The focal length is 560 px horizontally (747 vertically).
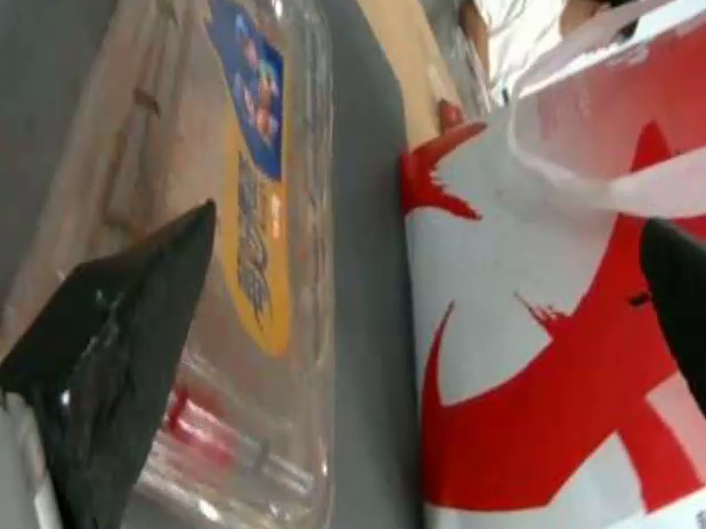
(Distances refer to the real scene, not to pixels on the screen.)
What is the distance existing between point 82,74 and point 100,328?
4.96 inches

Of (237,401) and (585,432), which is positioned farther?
(585,432)

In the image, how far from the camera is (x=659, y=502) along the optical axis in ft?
0.85

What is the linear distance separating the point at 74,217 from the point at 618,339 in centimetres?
24.6

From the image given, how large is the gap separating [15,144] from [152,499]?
86 millimetres

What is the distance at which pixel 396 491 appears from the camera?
1.063 ft

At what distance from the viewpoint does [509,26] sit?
2039 mm

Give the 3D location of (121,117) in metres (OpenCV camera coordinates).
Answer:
(-0.075, -0.036, 0.183)

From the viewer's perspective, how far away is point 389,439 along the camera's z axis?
33.1cm

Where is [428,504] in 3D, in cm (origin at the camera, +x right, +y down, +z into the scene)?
(4.6, 10.9, 33.9)

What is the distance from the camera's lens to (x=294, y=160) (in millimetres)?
274

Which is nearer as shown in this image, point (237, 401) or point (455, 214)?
point (237, 401)

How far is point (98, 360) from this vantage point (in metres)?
0.08

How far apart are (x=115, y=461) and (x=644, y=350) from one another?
0.25 metres

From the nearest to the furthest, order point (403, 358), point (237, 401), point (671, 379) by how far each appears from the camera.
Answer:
point (237, 401) < point (671, 379) < point (403, 358)

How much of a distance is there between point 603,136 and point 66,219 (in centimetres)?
27.5

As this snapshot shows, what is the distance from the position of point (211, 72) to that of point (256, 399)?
10.1cm

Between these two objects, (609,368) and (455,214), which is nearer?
(609,368)

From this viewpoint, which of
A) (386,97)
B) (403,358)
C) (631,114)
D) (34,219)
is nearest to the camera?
(34,219)

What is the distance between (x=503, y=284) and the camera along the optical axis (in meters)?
0.34

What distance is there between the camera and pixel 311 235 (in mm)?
273

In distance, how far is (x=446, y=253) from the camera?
388mm

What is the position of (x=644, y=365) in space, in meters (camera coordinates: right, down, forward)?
(0.143, 0.037, 0.264)
